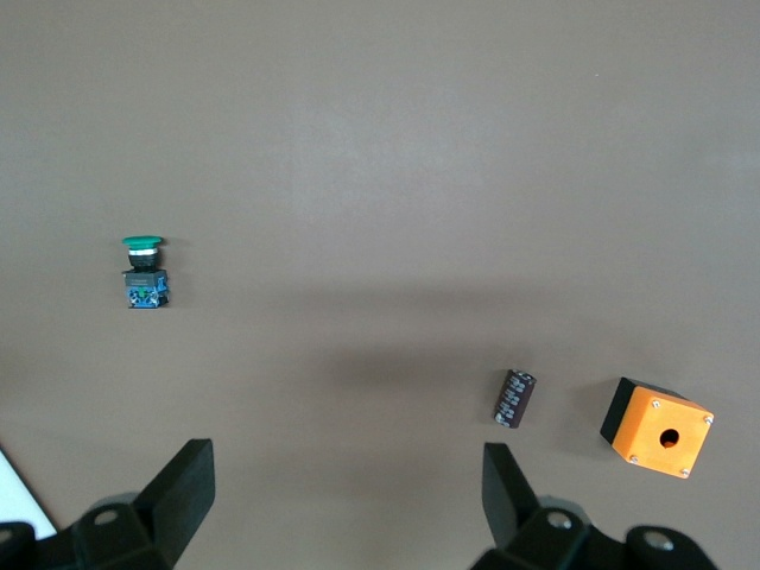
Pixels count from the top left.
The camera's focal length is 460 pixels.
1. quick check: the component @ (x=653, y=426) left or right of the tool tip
right
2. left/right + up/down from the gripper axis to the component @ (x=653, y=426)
30.2cm to the right / 12.6cm down
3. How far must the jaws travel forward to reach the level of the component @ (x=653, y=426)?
about 30.6cm
